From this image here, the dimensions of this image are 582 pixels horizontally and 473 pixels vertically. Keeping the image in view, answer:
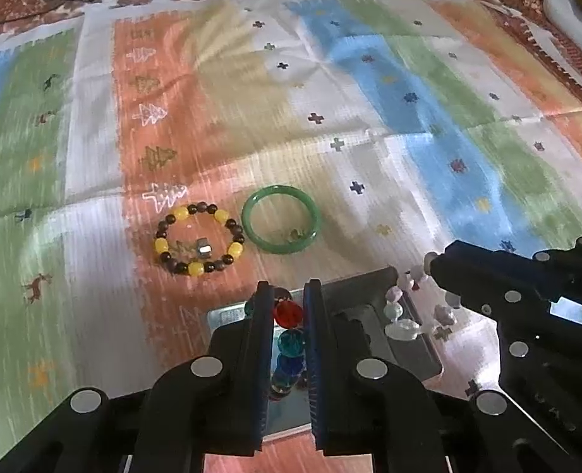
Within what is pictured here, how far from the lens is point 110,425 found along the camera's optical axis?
65mm

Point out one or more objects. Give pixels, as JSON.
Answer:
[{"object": "pale white-pink bead bracelet", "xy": [409, 310]}]

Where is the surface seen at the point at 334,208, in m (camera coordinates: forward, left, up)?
(0.382, -0.043, 0.028)

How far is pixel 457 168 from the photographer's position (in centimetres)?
43.0

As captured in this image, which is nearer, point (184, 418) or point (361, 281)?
point (184, 418)

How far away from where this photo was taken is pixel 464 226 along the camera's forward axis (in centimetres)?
38.9

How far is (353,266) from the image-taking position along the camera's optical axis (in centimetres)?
35.3

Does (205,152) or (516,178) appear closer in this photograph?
(205,152)

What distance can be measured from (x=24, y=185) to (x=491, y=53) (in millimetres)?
796

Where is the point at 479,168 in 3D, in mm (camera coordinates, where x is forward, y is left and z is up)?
(433, -233, 79)

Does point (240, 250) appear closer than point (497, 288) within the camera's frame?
No

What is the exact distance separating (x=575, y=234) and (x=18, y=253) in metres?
0.622

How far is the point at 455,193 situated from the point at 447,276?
0.918 feet

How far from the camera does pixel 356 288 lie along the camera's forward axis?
0.902 ft

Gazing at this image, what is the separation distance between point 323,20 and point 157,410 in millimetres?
665

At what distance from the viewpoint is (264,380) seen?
8.0 centimetres

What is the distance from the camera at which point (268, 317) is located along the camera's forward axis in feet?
0.332

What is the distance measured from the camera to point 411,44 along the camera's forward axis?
585mm
